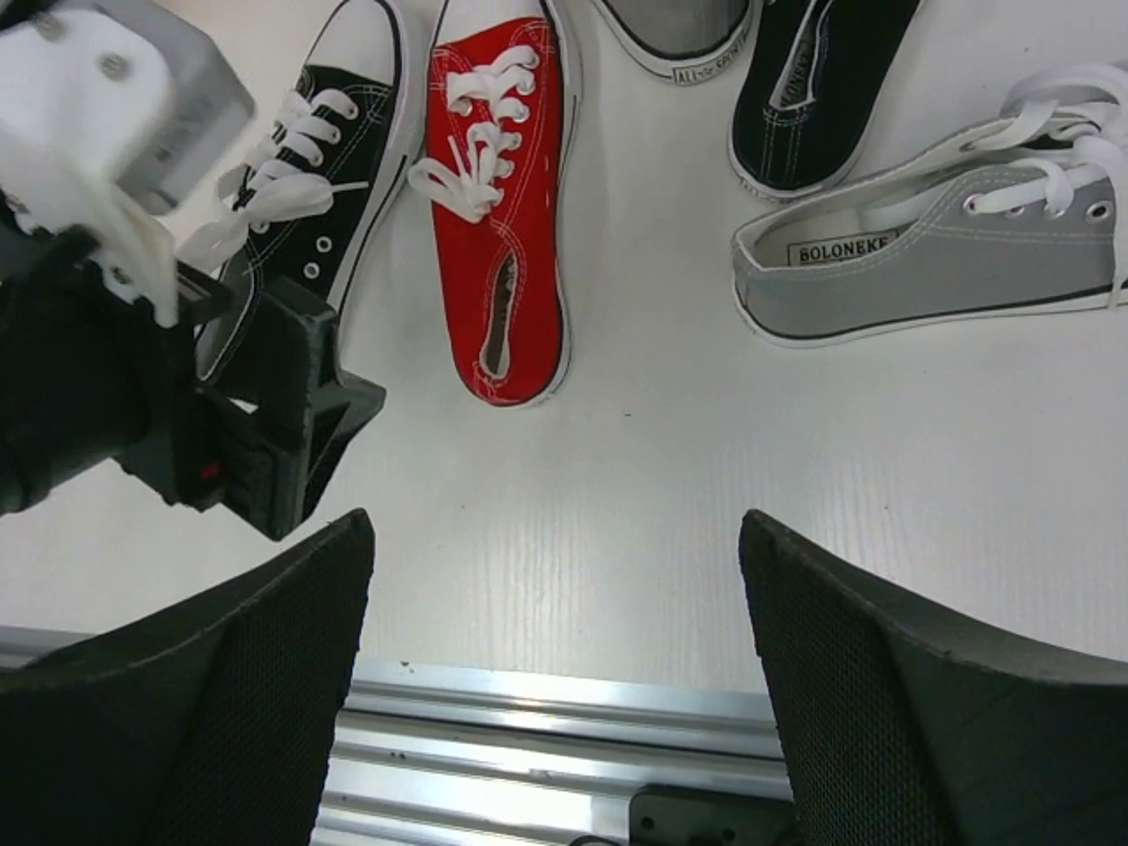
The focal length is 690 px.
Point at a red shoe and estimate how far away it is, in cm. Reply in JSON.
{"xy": [503, 104], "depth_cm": 35.0}
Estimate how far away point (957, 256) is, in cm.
28.1
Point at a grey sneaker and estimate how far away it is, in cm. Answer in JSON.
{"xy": [1000, 221], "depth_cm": 26.9}
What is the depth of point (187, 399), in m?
0.210
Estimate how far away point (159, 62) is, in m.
0.156
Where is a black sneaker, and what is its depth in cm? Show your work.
Location: (823, 51)
Edge pixels: (753, 61), (872, 110)
Span in the image = sqrt((872 - 753)^2 + (110 - 61)^2) = 129 px
True span ≈ 5.9 cm
Distance from the camera = focal length * true span / span in the image = 690 * 5.9 / 129 = 31.6 cm
